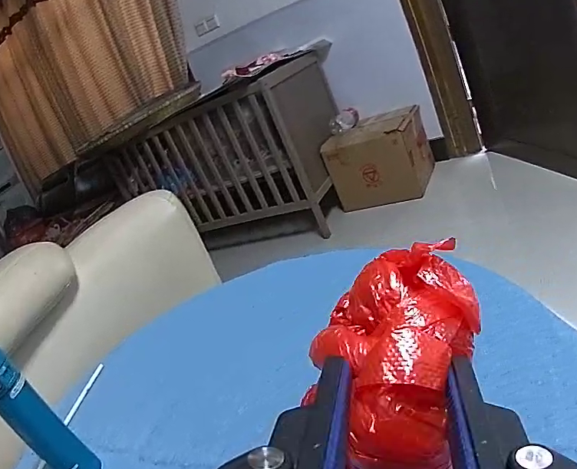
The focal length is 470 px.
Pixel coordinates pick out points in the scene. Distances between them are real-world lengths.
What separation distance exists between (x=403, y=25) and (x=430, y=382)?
2.581 m

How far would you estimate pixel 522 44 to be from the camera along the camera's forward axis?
5.813ft

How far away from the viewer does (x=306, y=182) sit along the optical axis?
2304mm

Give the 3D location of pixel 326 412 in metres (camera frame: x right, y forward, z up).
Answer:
(0.007, 0.096, -0.038)

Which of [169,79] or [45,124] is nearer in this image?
[169,79]

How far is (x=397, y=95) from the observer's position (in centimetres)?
255.3

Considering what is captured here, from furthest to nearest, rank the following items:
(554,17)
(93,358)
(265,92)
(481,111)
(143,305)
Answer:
(481,111), (265,92), (554,17), (143,305), (93,358)

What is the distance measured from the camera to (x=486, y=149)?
2.515 metres

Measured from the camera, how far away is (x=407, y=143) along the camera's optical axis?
2.246 meters

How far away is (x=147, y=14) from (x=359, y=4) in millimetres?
1454

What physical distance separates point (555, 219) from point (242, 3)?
2163 mm

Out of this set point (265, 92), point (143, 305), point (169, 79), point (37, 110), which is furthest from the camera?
point (37, 110)

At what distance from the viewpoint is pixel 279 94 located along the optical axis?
7.168 feet

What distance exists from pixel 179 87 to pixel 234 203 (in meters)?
1.040

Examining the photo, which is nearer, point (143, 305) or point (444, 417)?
point (444, 417)

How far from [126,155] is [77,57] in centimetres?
127.8

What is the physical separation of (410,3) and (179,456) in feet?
7.867

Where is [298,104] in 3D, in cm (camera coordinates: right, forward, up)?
(3.7, 233.5, 65.5)

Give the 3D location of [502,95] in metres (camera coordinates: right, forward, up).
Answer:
(1.054, 2.136, 0.721)

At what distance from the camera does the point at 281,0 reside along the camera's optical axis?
2533 millimetres

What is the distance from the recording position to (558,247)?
59.06 inches

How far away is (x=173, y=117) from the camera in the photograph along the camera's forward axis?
2.357 m

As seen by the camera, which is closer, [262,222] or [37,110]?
[262,222]
